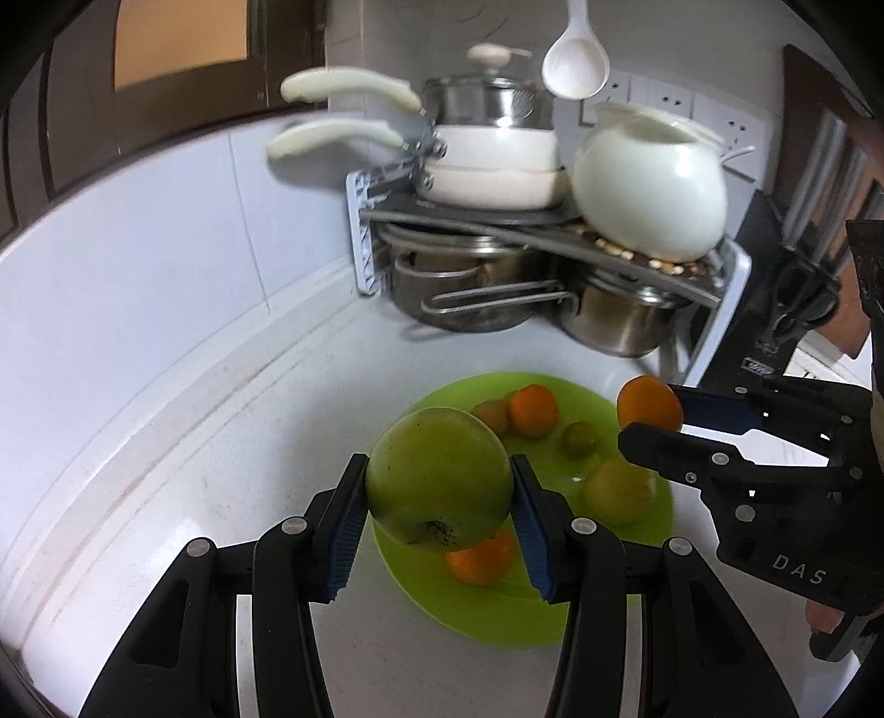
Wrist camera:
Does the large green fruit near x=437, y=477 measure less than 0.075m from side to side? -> yes
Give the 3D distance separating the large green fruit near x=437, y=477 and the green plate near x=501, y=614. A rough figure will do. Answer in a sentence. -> My estimate is 0.13m.
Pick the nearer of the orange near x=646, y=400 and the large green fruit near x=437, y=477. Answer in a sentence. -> The large green fruit sits closer.
